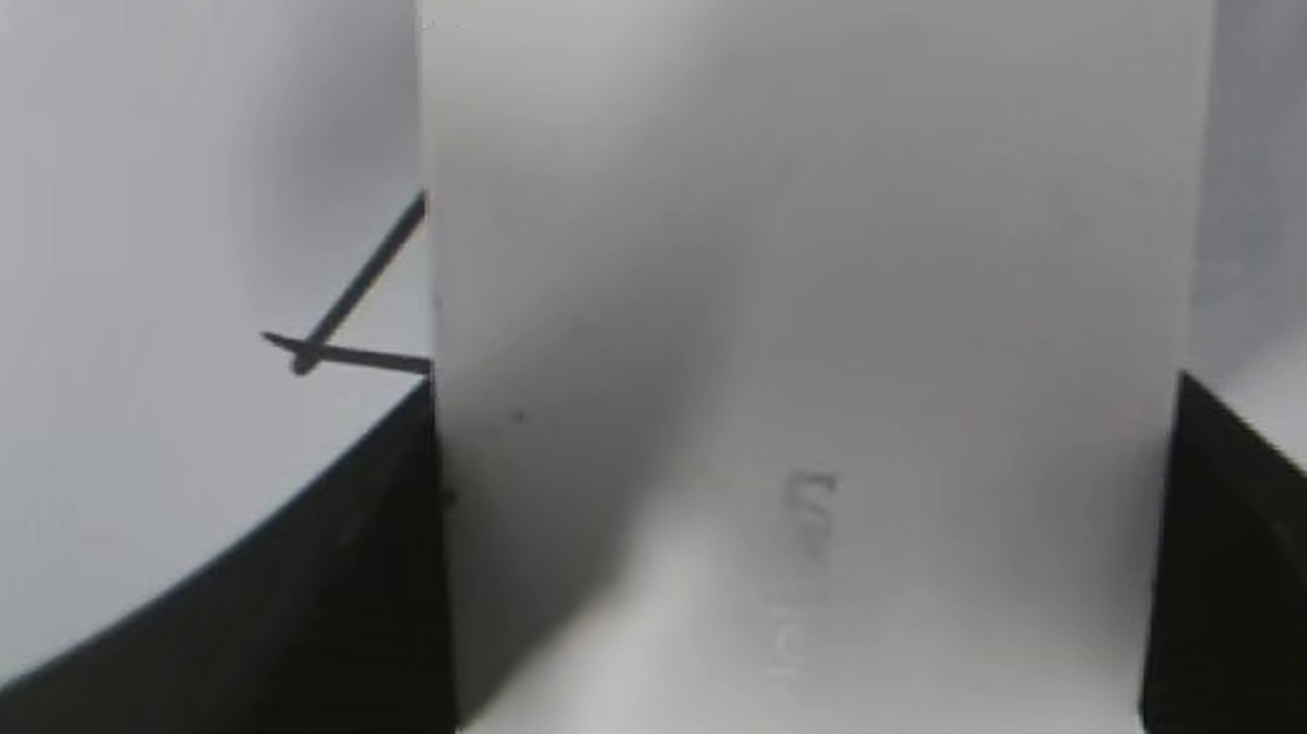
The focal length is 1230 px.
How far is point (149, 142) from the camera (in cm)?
15.0
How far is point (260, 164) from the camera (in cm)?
14.9
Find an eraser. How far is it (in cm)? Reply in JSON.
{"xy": [805, 265], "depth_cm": 9.2}
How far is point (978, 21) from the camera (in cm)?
8.8
